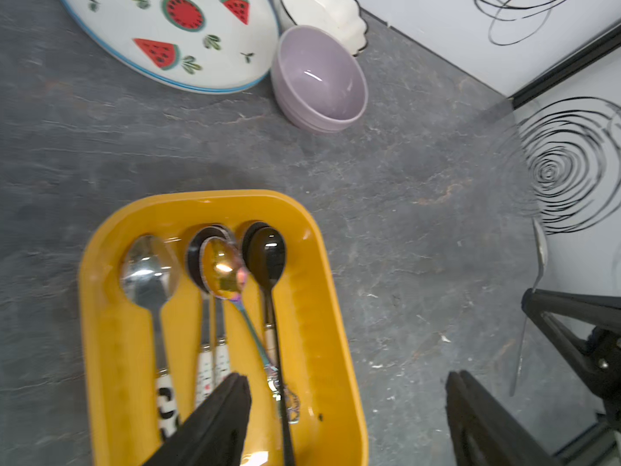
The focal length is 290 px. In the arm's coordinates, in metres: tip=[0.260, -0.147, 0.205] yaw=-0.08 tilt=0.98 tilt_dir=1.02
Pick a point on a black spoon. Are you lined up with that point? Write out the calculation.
Black spoon: at (264, 246)
Where the gripper would land if it went straight down: (220, 355)
Gap right in the image ≈ 0.022 m
Gap up in the image ≈ 0.088 m
Image right, in the arm's axes = (cos(yaw), sin(yaw)) = (cos(-0.08), sin(-0.08)) = (0.997, -0.080)
Image up, in the arm's axes = (-sin(yaw), cos(yaw)) = (0.080, 0.997)
Move = gap right × image right + gap up × image up = 0.022 × (0.997, -0.080) + 0.088 × (0.080, 0.997) = (0.029, 0.086) m
New position = tip + move = (0.260, -0.147) + (0.029, 0.086) = (0.289, -0.061) m
Length of the move = √(0.029² + 0.086²) = 0.091 m
Lined up (within 0.02 m)? 0.091 ≥ 0.02, so no
